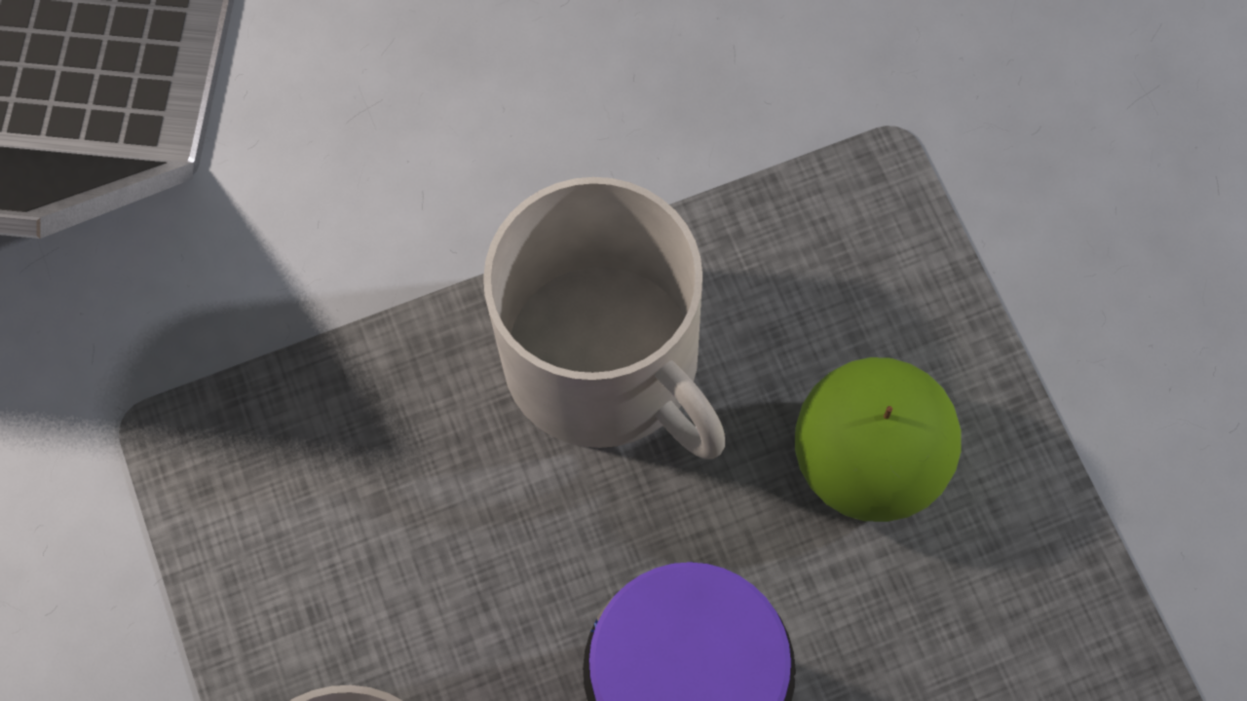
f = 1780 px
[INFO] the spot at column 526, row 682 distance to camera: 76.8 cm
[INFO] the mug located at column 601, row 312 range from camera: 82.2 cm
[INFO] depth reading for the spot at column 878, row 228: 83.8 cm
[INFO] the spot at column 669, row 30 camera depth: 87.8 cm
